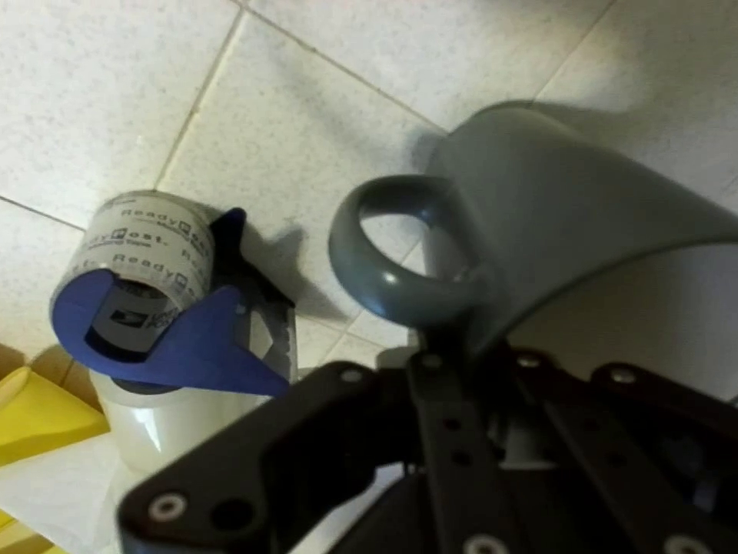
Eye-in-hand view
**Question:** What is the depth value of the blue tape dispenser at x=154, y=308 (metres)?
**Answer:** Close to 0.227 m.

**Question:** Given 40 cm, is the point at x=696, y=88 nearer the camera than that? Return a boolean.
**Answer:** True

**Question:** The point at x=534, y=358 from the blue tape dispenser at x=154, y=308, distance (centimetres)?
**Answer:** Estimated: 15.9 cm.

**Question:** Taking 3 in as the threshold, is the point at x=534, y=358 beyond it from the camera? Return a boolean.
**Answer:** True

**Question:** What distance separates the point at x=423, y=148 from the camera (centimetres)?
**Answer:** Estimated at 22.5 cm.

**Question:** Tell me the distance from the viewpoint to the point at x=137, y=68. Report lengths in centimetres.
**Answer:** I'd estimate 18.9 cm.

